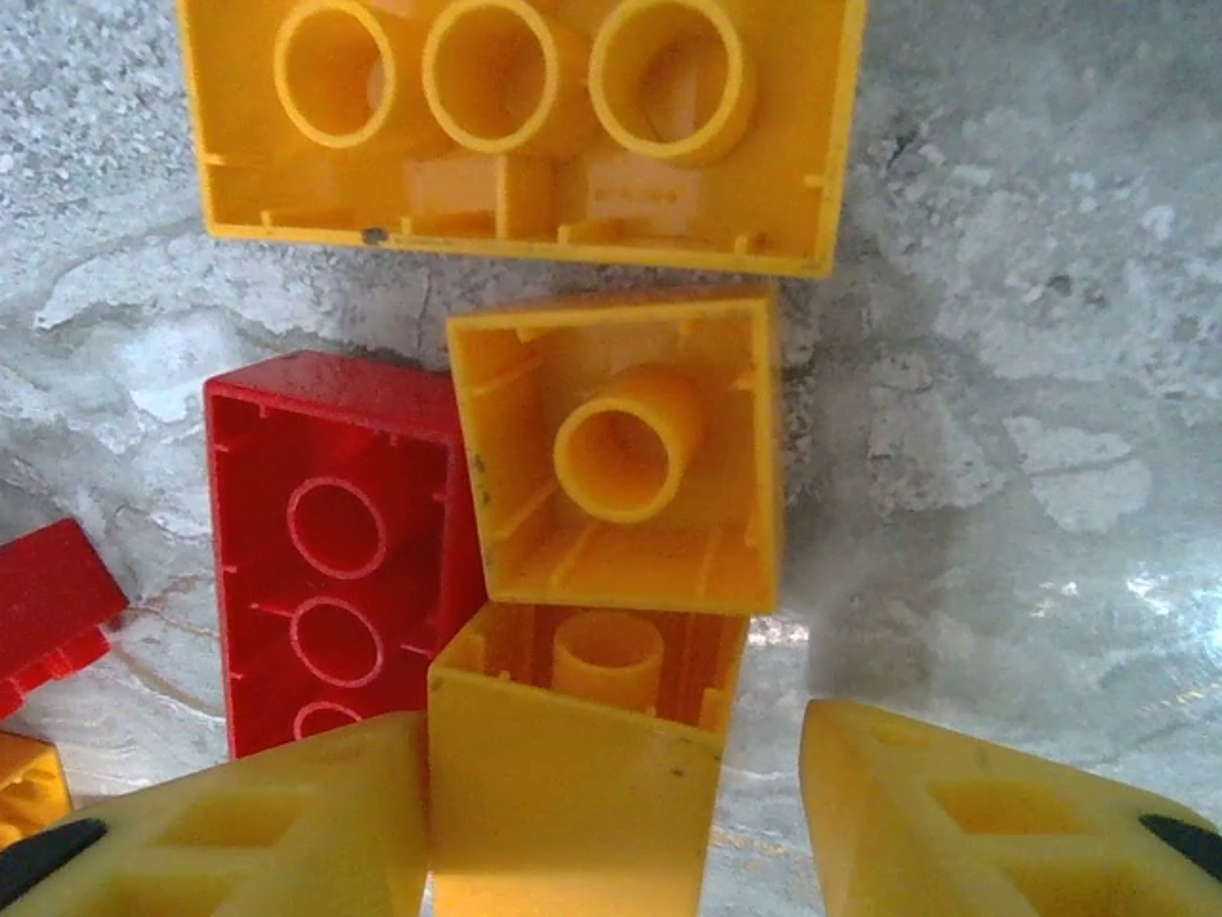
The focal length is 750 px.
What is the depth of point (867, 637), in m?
0.10
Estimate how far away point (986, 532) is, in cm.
8.9
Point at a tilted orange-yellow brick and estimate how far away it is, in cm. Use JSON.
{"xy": [575, 803], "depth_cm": 7.7}
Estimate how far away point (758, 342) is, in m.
0.07
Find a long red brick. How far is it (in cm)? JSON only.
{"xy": [335, 554], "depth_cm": 9.1}
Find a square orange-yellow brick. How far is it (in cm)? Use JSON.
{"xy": [621, 449], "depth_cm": 8.6}
